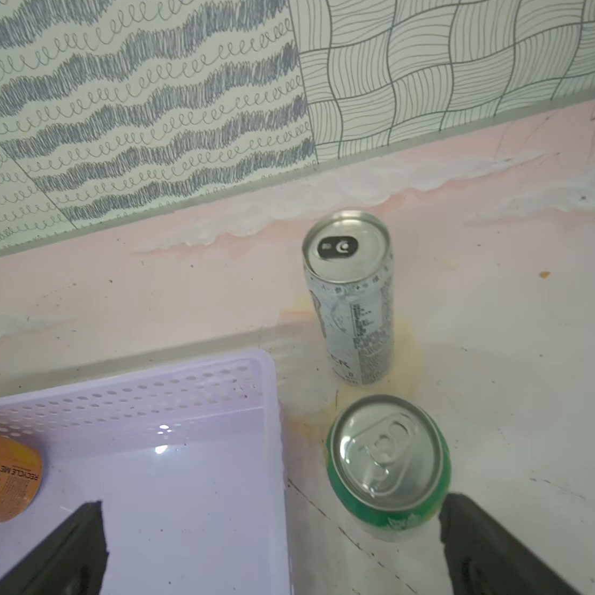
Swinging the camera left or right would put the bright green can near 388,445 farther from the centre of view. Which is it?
left
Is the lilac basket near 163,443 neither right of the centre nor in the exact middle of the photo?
yes
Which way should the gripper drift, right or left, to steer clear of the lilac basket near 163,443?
right
